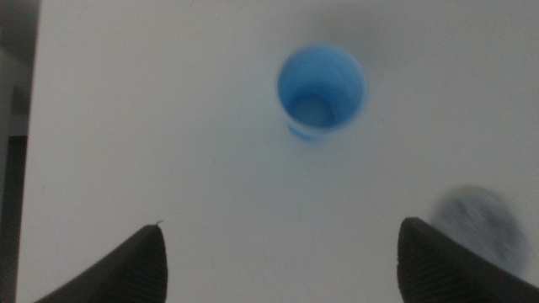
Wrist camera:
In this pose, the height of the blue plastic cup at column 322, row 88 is 0.079m.
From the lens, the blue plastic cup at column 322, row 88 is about 0.345m away.
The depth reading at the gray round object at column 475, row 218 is 0.343m.
